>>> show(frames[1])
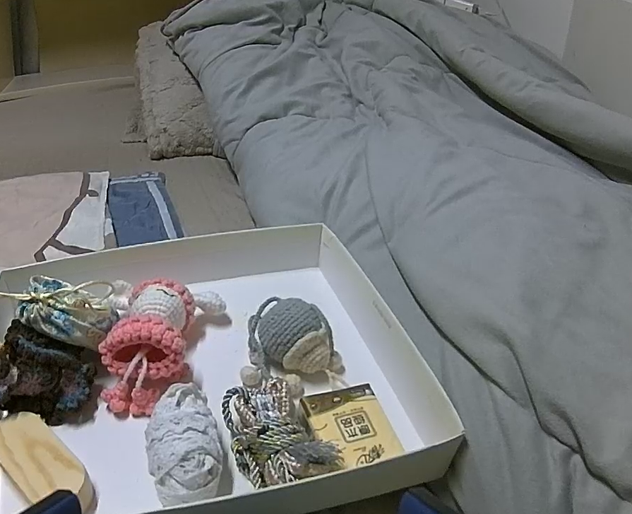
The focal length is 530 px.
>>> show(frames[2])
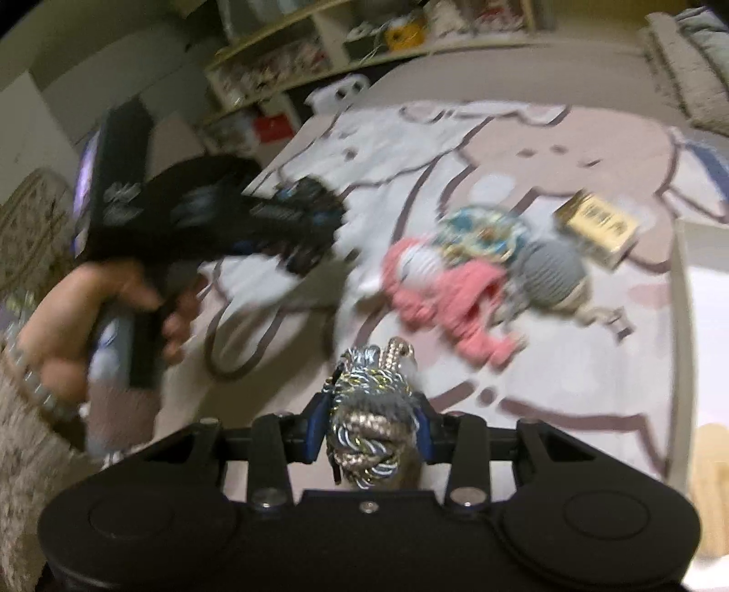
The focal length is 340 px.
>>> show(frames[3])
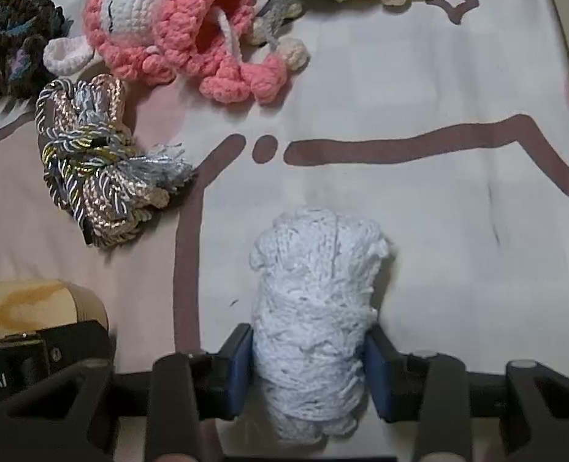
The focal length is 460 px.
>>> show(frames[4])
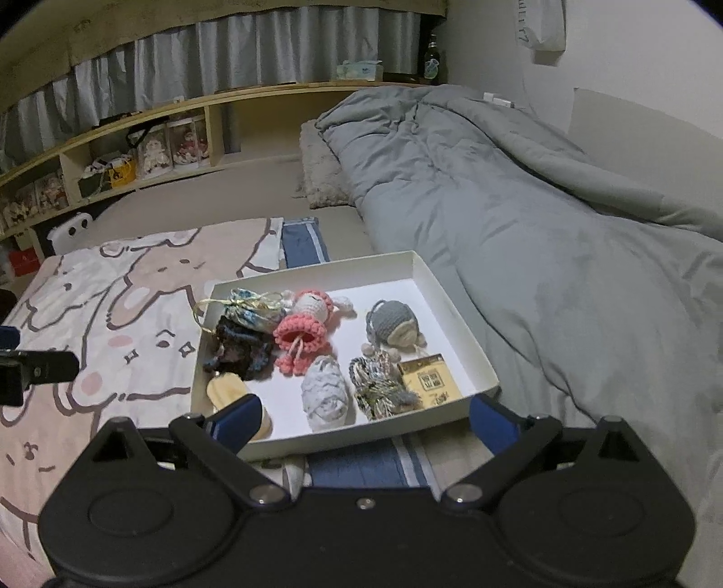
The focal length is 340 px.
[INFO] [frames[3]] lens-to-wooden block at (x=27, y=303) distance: 0.188 metres
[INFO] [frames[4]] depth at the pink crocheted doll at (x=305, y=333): 0.387 metres
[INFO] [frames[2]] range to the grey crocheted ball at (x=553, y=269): 0.220 metres
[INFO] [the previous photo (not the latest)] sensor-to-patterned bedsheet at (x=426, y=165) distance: 0.175 metres
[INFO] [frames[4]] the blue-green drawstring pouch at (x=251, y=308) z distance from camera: 0.383 metres
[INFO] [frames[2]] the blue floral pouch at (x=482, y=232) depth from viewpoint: 0.280 metres
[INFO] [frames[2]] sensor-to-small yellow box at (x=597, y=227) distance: 0.245 metres
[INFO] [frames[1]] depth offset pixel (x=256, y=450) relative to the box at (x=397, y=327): -0.086 metres
